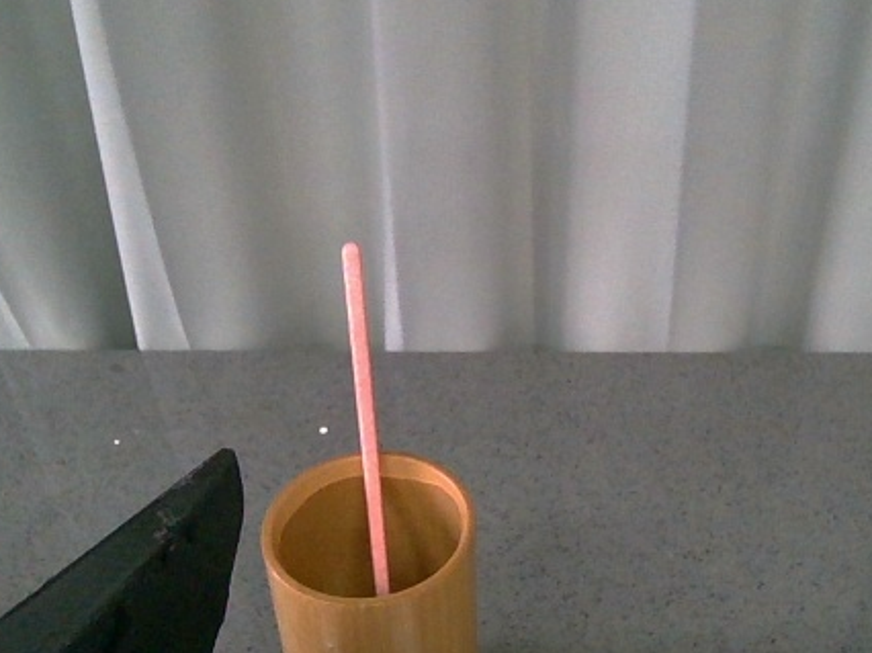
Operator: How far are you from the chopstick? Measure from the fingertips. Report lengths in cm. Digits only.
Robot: 23.4
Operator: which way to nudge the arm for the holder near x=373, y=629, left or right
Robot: left
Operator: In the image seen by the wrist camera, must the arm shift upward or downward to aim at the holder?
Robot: down
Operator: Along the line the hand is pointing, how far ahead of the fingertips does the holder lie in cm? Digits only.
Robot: 10.9
